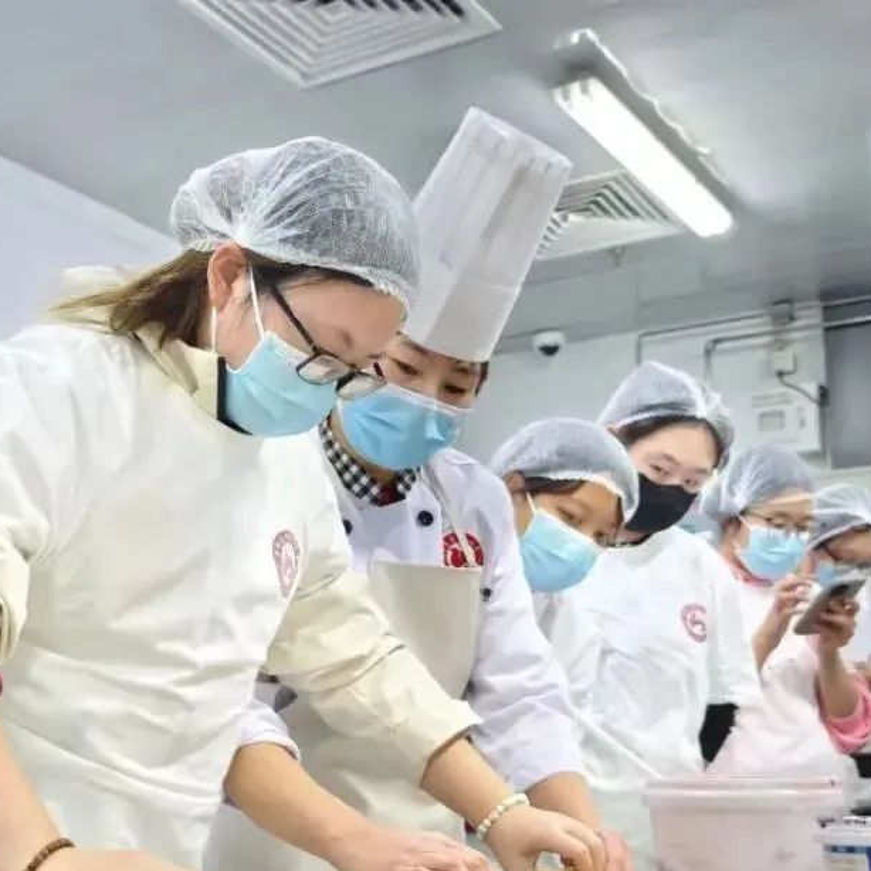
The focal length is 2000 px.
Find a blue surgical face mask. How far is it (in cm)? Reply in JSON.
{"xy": [273, 387], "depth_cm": 176.8}
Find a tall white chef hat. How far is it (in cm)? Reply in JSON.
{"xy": [480, 233], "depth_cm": 227.1}
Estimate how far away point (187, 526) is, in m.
1.71
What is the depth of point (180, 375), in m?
1.75
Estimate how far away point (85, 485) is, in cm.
164.0
